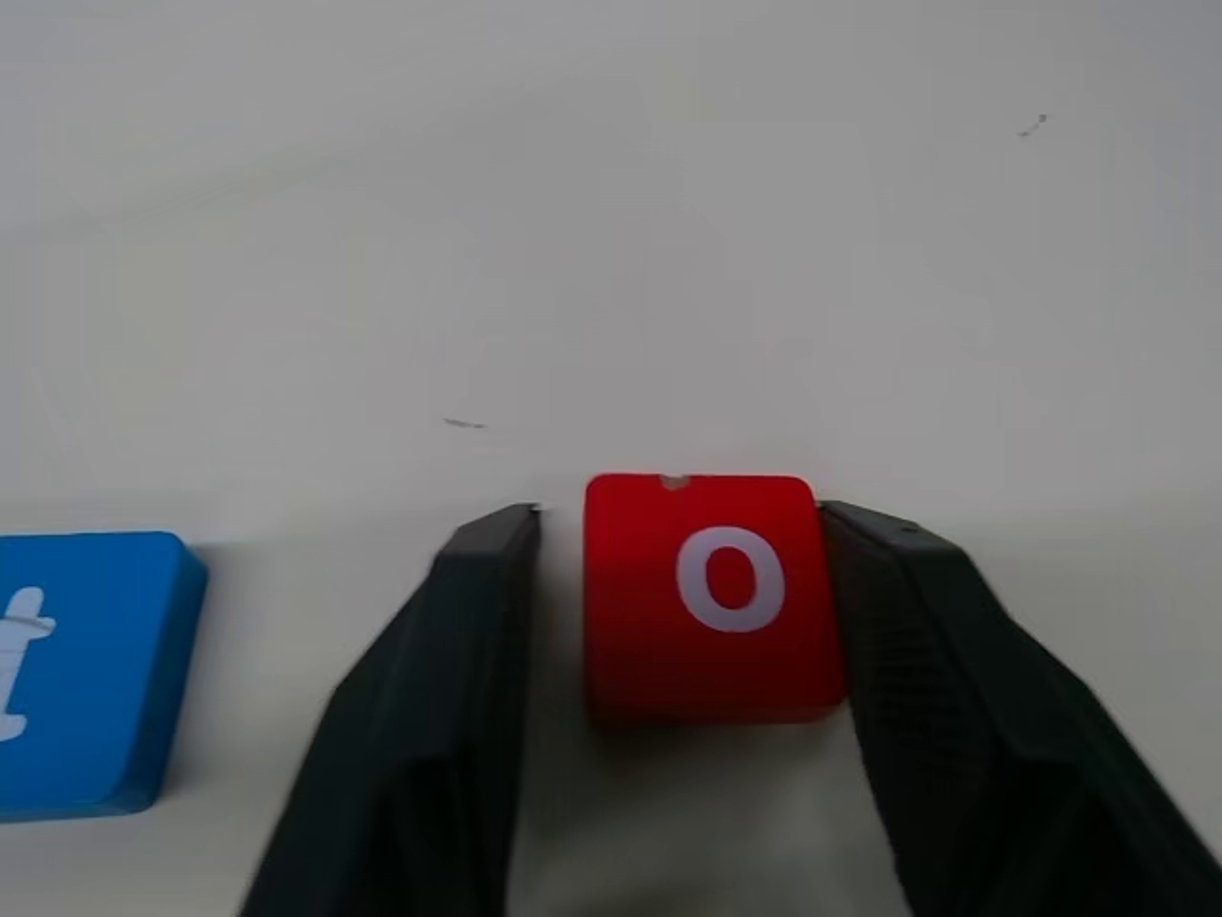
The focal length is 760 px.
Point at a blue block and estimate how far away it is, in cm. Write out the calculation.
Location: (100, 610)
Edge pixels: (103, 535), (103, 814)
Apparent size = 814 - 535 = 279 px
Physical size ~ 3.2 cm
Depth = focal length * physical size / apparent size = 760 * 3.2 / 279 = 8.7 cm
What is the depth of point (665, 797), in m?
0.09
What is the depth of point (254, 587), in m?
0.10
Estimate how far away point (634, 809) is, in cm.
8.8
